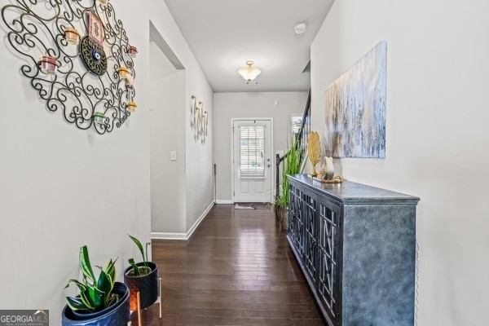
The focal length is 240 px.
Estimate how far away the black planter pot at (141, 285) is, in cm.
150.7
